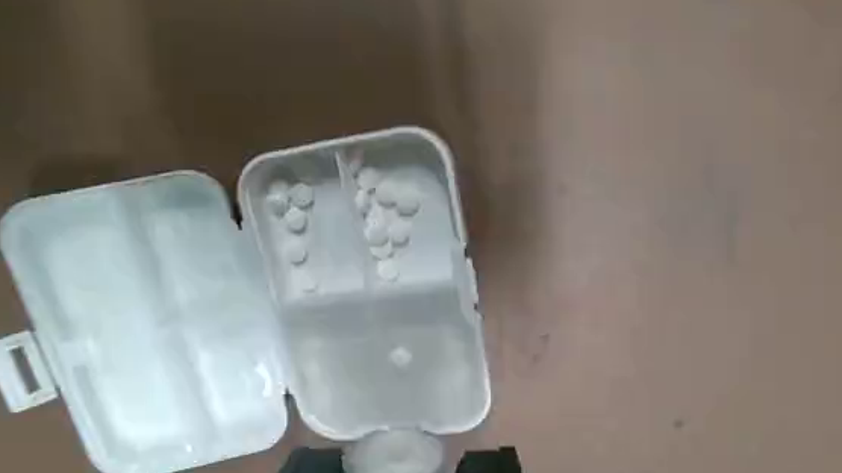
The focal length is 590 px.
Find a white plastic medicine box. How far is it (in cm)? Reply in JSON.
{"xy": [179, 319], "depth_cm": 21.4}
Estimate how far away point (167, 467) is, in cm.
22.5
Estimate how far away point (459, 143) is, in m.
0.206
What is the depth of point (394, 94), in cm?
20.1
